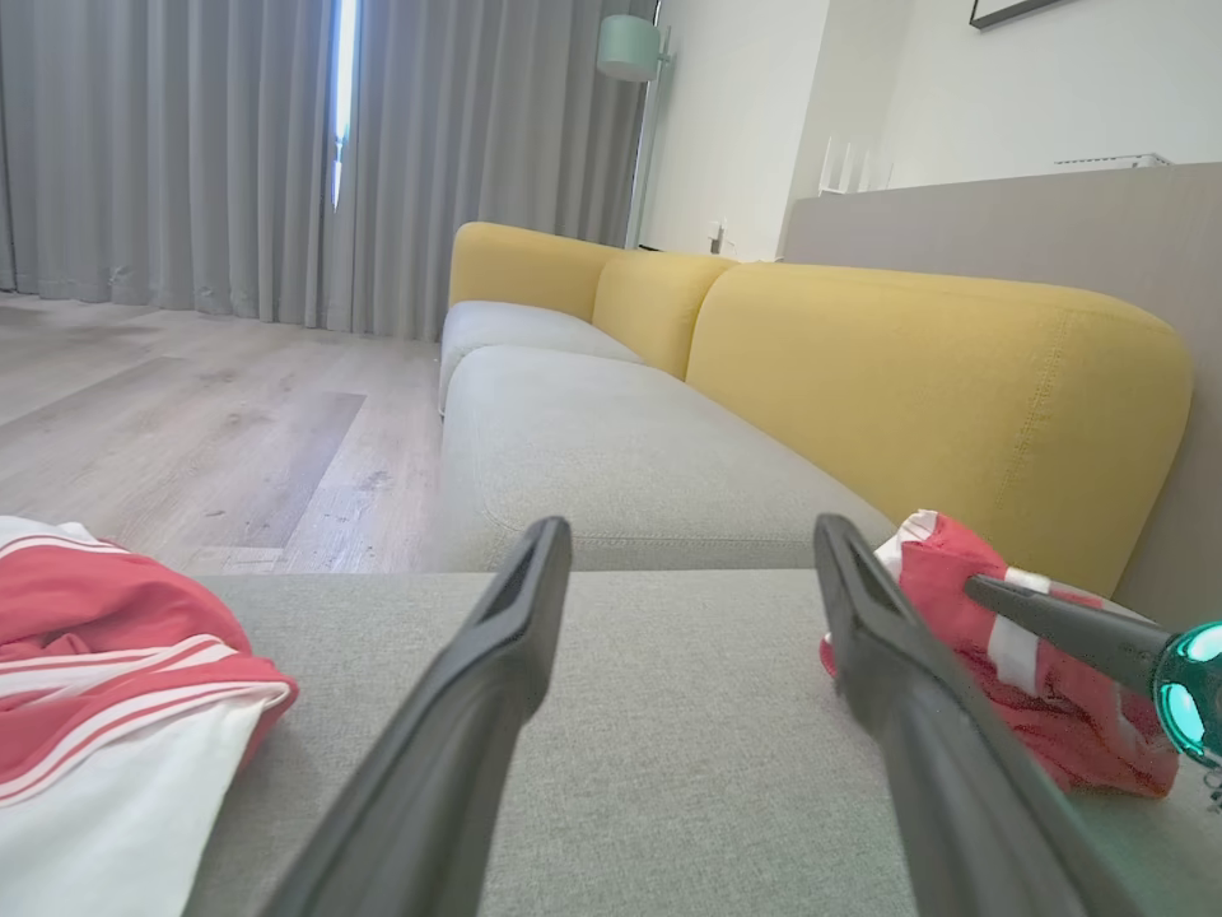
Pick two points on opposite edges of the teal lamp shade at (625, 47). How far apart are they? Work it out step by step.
Real size ~ 28.9 cm
Edges: (598, 45), (660, 51)
Apparent size = sqrt((660 - 598)**2 + (51 - 45)**2) = 62 px
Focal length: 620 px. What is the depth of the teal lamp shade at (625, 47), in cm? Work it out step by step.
Distance from the camera = focal length * real size / apparent size = 620 * 28.9 / 62 = 289.0 cm
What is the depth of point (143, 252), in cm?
286.0
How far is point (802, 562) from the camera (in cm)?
72.1
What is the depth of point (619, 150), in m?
3.463
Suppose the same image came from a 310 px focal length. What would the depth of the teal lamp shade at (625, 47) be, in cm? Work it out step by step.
Distance from the camera = focal length * real size / apparent size = 310 * 28.9 / 62 = 144.5 cm
